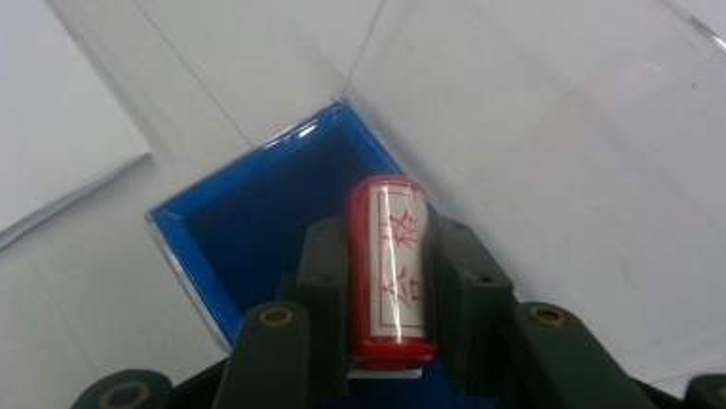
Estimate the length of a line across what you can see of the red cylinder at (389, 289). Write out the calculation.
Actual size ≈ 4.6 cm
Endpoints: (385, 175), (393, 369)
Size in pixels = √((393 − 385)² + (369 − 175)²) = 194 px
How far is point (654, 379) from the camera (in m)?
0.147
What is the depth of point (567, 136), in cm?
17.9
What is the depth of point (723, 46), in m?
0.200
